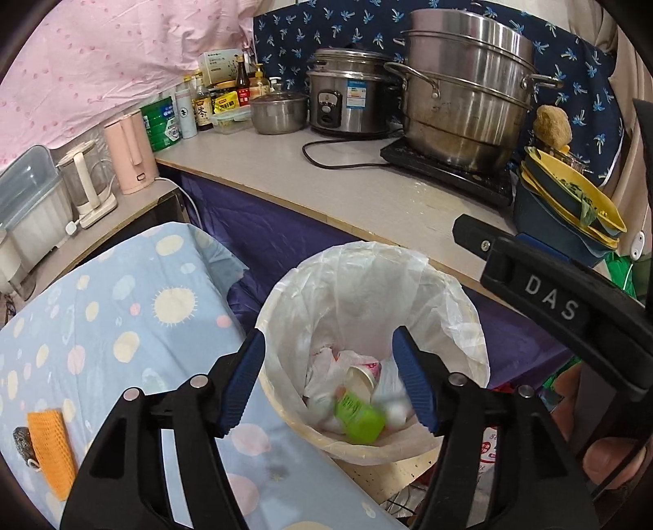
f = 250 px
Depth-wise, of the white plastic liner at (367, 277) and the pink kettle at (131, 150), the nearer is the white plastic liner.
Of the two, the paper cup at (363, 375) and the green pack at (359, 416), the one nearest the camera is the green pack.
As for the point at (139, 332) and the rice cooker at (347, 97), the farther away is the rice cooker at (347, 97).
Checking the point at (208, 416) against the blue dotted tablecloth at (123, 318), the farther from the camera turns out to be the blue dotted tablecloth at (123, 318).
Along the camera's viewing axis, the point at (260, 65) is 72.2 centimeters out.
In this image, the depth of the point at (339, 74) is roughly 49.3 centimeters.
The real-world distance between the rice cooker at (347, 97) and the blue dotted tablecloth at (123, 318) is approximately 65.4 centimeters.
